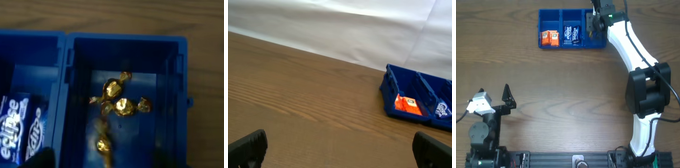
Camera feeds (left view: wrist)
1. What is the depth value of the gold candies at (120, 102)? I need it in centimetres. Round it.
22cm
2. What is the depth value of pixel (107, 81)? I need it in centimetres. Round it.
23cm
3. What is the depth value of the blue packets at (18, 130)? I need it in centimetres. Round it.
20cm
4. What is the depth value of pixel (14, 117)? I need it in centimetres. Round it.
20cm
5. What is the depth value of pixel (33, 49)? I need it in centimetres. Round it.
19cm
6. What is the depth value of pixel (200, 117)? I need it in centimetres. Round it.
22cm
